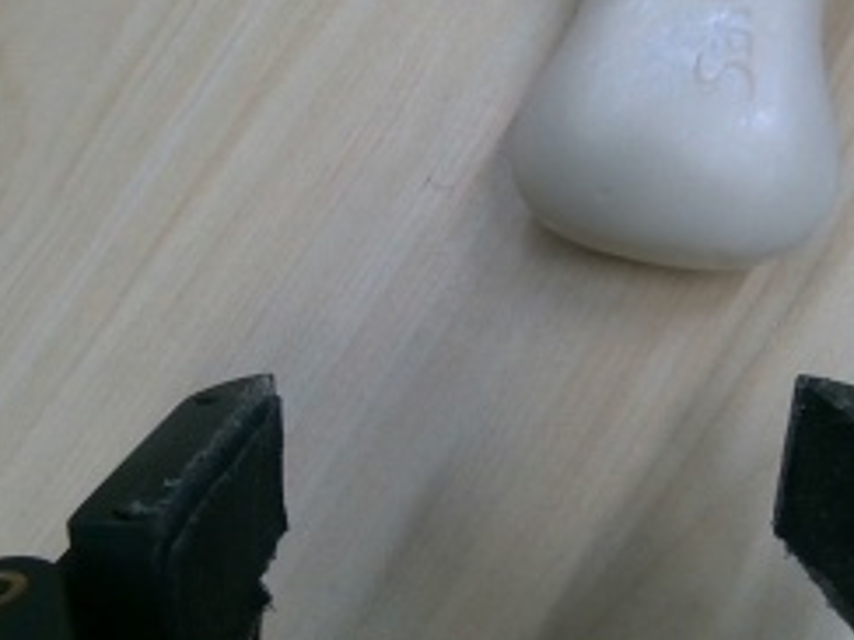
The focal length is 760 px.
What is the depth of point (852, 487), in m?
0.084
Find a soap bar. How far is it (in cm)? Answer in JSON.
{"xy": [673, 148], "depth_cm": 11.2}
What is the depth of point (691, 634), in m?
0.125
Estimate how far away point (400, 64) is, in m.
0.156
